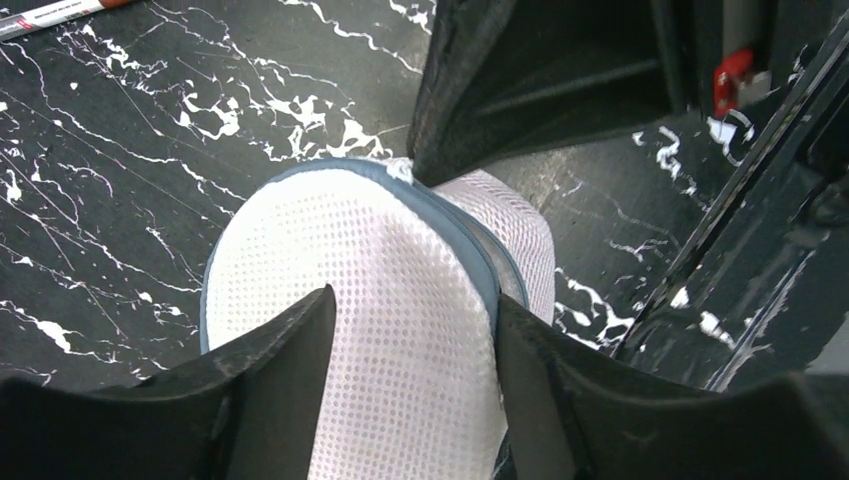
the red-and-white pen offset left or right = 0.244 m to the left
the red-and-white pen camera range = 0.269 m
